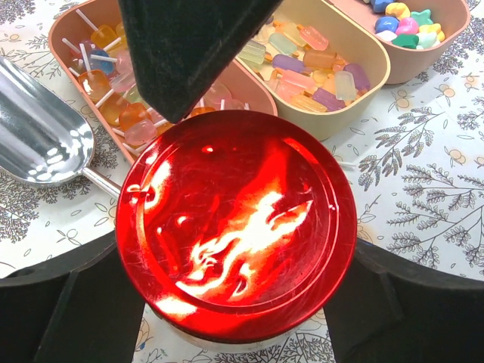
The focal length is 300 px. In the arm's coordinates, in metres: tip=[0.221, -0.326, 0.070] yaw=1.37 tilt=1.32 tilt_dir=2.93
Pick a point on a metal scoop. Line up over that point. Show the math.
Metal scoop: pixel (46, 136)
Spot straight below the gripper: (233, 220)
Error right in the picture ≈ -0.130 m
Error up in the picture ≈ 0.069 m
Picture right, in the arm's axes = (cos(yaw), sin(yaw)) = (cos(1.37), sin(1.37)) = (0.199, 0.980)
Picture up, in the arm's axes = (-sin(yaw), cos(yaw)) = (-0.980, 0.199)
Move = error right * picture right + error up * picture up = -0.130 * (0.199, 0.980) + 0.069 * (-0.980, 0.199) = (-0.093, -0.114) m
Goal = tip + move = (0.221, -0.326) + (-0.093, -0.114) = (0.128, -0.440) m
Length of the move = sqrt((-0.093)^2 + (-0.114)^2) = 0.147 m
Lined up to begin with (within 0.02 m)? 0.147 >= 0.02, so no
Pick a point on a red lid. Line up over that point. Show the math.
Red lid: pixel (236, 223)
Spot straight below the gripper: (233, 220)
Error right in the picture ≈ -0.003 m
Error up in the picture ≈ -0.021 m
Picture right, in the arm's axes = (cos(yaw), sin(yaw)) = (cos(1.37), sin(1.37)) = (0.199, 0.980)
Picture up, in the arm's axes = (-sin(yaw), cos(yaw)) = (-0.980, 0.199)
Move = error right * picture right + error up * picture up = -0.003 * (0.199, 0.980) + (-0.021) * (-0.980, 0.199) = (0.020, -0.007) m
Goal = tip + move = (0.221, -0.326) + (0.020, -0.007) = (0.241, -0.333) m
Length of the move = sqrt(0.020^2 + (-0.007)^2) = 0.021 m
Lined up to begin with (within 0.02 m)? 0.021 >= 0.02, so no
